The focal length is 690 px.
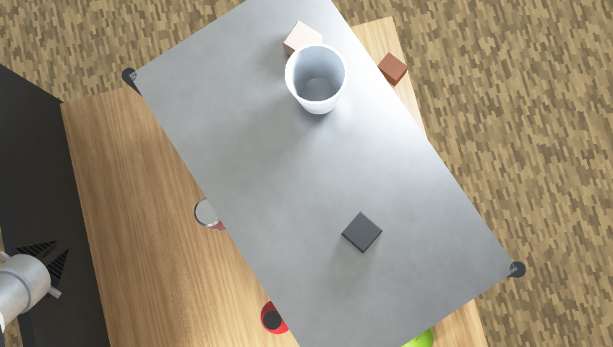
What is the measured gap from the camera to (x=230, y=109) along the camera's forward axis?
899 millimetres

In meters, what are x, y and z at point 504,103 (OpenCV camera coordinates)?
(0.571, -0.201, 1.993)

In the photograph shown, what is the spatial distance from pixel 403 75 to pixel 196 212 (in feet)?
1.63

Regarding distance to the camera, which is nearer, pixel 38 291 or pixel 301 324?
pixel 301 324

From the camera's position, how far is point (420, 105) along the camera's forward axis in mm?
2004

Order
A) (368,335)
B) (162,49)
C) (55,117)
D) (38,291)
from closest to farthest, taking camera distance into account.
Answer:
(368,335), (38,291), (55,117), (162,49)

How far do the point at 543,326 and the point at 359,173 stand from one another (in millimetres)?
1252

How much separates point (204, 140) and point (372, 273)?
27.5cm

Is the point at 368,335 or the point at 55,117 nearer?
the point at 368,335

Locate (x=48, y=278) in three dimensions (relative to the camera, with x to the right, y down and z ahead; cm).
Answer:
(-36.0, 14.7, 96.3)

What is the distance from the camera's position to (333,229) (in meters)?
0.87

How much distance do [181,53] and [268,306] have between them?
1.584 feet

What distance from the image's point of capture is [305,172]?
883 millimetres

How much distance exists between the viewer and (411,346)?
4.115ft

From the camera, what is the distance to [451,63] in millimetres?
2017

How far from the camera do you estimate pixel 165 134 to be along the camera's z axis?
4.586ft

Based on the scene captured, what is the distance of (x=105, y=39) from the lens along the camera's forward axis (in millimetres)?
2079

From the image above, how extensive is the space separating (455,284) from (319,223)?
185 millimetres

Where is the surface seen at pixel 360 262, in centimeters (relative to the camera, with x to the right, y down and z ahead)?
(6.7, 11.2, 86.4)

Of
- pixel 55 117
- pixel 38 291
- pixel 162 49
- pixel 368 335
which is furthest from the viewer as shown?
pixel 162 49

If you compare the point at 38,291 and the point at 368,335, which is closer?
the point at 368,335

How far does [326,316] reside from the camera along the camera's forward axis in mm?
856

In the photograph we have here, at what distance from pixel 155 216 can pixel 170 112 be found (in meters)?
0.52
